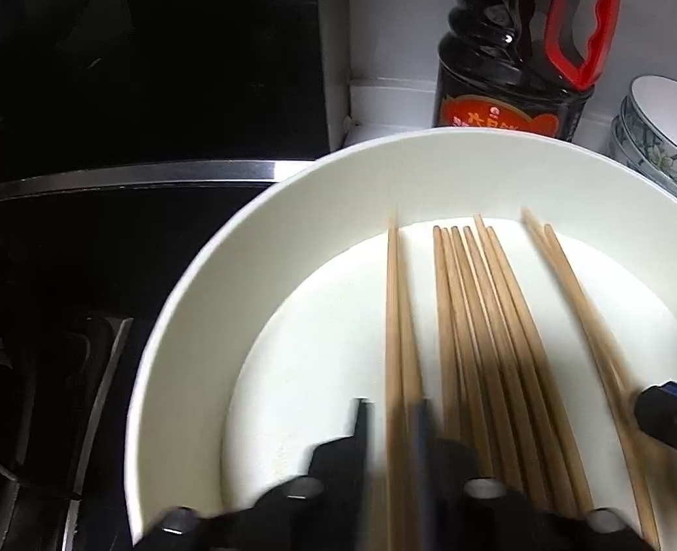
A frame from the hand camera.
Prompt: From the spot at x=500, y=128, how far is the large white plate near x=182, y=330? Round it. Answer in a sentence.
Response: The distance is about 19 cm.

Prompt: From the dark soy sauce bottle near x=522, y=16, how far is the spot at x=572, y=343? Round it. Answer in a sentence.
Response: The distance is about 17 cm.

Prompt: From the spot at x=308, y=531, how far is the chopstick near x=395, y=330? Round it. Answer in a sentence.
Response: The distance is about 12 cm.

Prompt: From the spot at x=231, y=508, how far is the spot at x=417, y=346? Round it. Answer in a sentence.
Response: The distance is about 11 cm.

Prompt: From the spot at x=317, y=120, how far is the spot at x=383, y=525? Round it. Answer in a sentence.
Response: The distance is about 24 cm.

Prompt: What distance separates the large white plate near x=182, y=330 from the camera? Round it. Tell me briefly.
Response: 14 cm from the camera.

Prompt: camera to the spot at x=308, y=531 distance pls
Round it. Answer in a sentence.
Response: I'd estimate 7 cm.

Prompt: For this image, determine the depth of the dark soy sauce bottle near x=522, y=16. Round it. Tell me briefly.
Response: Looks like 16 cm.

